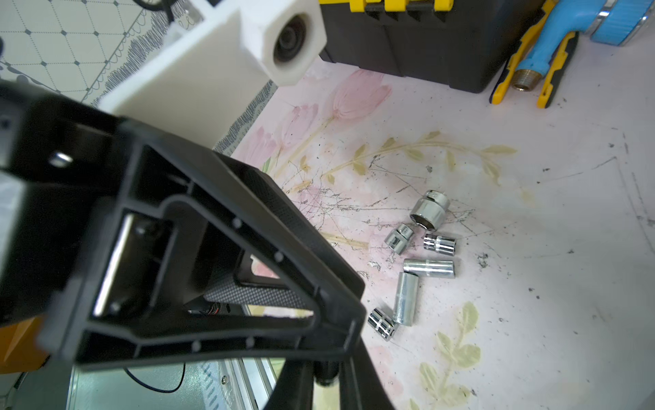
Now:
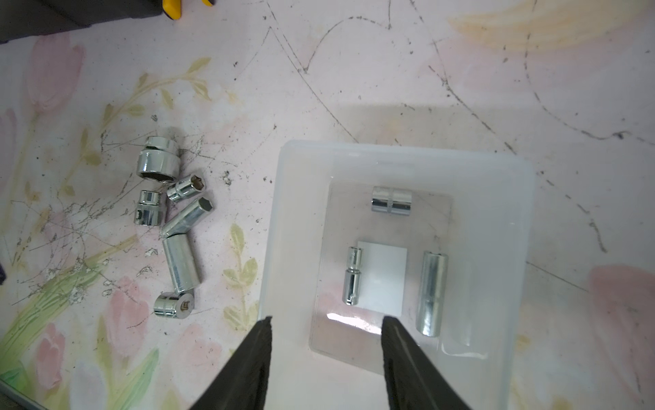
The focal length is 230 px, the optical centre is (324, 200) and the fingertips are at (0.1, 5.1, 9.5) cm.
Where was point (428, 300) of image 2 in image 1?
out of view
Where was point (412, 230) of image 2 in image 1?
out of view
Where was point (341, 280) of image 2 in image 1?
out of view
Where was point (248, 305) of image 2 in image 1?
[450, 381]
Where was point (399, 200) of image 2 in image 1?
out of view
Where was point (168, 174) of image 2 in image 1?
[434, 226]
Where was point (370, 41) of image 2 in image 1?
out of view
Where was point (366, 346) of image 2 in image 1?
out of view
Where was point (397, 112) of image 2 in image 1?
out of view
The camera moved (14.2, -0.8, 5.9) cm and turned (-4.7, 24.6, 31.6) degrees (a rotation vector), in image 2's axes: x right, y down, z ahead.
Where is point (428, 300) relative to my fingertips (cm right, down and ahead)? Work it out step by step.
Same point in image 1: out of view, so can't triangulate
Estimated depth ~ 14.8 cm
Right of the camera ~ 6.8 cm
Down from the camera ~ 6.0 cm
From the fingertips = (right, down, depth) - fingertips = (6.8, 6.0, 14.8) - (0.1, 5.1, 9.5) = (6.7, 0.9, 5.3) cm
Would closing now pinch that exact spot? no
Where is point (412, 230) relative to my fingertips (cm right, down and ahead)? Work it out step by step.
Same point in image 1: out of view, so can't triangulate
Estimated depth ~ 16.4 cm
Right of the camera = (x - centre x) * depth / focal length = (412 - 324) * 16.4 / 230 = 6.3 cm
Down from the camera = (y - centre y) * depth / focal length = (230 - 200) * 16.4 / 230 = 2.1 cm
From the fingertips = (right, down, depth) - fingertips = (6.3, 2.1, 16.4) - (0.1, 5.1, 9.5) = (6.2, -3.0, 6.9) cm
Would closing now pinch that exact spot? no
